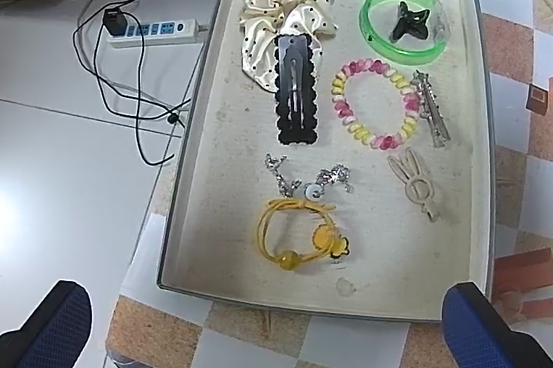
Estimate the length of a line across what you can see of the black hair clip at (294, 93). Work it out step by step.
Actual size ≈ 8.0 cm
Endpoints: (292, 35), (297, 143)
Size in pixels = √((297 - 292)² + (143 - 35)²) = 108 px
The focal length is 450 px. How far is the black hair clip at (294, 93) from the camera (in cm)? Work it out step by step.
Depth = focal length · actual size / size in pixels = 450 · 8.0 / 108 = 33.3 cm
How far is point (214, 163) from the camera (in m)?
0.323
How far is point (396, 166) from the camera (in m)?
0.311
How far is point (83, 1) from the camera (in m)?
1.124
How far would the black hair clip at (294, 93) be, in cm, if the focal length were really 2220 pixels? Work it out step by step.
Depth = focal length · actual size / size in pixels = 2220 · 8.0 / 108 = 164.4 cm
